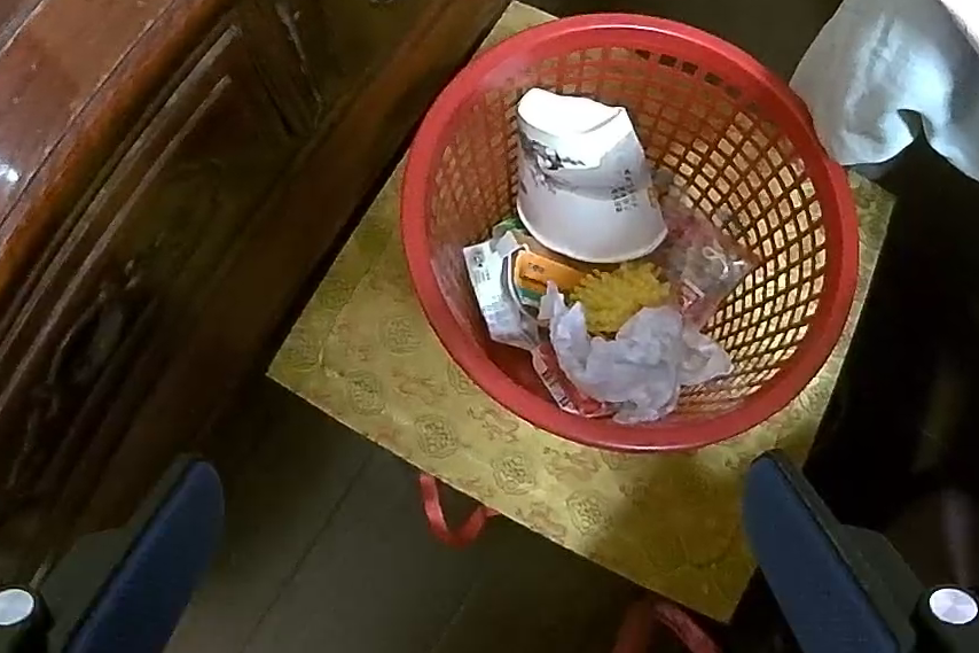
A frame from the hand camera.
Would you say the paper cup at (586, 187) is narrower than 5 inches? Answer yes or no. Answer: yes
In the image, going from the yellow cushion at (368, 371) to the paper cup at (586, 187), is the direction up or down? Answer: up
Toward the yellow cushion at (368, 371): must the paper cup at (586, 187) shift left or right in the frame? Answer: left
